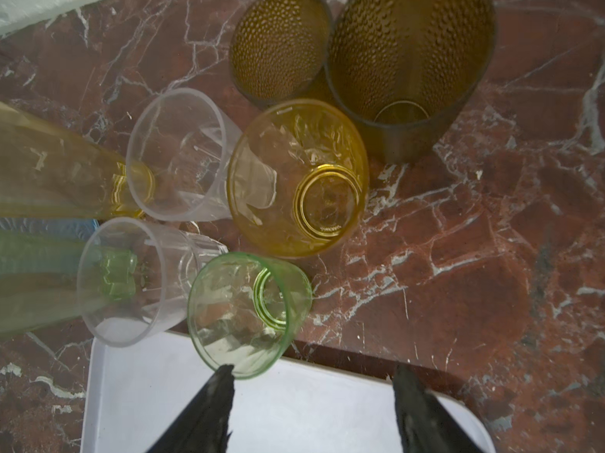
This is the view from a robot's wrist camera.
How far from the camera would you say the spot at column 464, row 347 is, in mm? Around 188mm.
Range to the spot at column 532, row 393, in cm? Around 17.2cm.
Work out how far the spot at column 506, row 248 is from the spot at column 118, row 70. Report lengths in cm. Around 45.5cm.
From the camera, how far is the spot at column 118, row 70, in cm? Around 33.9cm.
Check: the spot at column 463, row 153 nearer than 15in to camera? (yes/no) Yes.
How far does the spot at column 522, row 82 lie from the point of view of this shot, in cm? Around 18.8cm.
